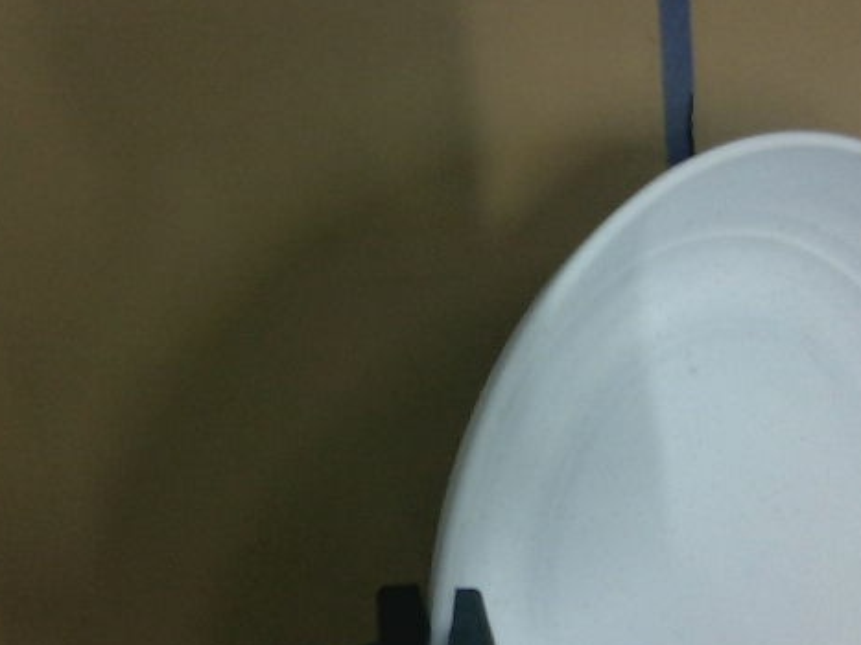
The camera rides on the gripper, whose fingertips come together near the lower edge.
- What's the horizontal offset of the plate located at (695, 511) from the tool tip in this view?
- Right by 6.7 cm
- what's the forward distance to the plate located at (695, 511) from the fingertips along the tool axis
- Approximately 4.7 cm
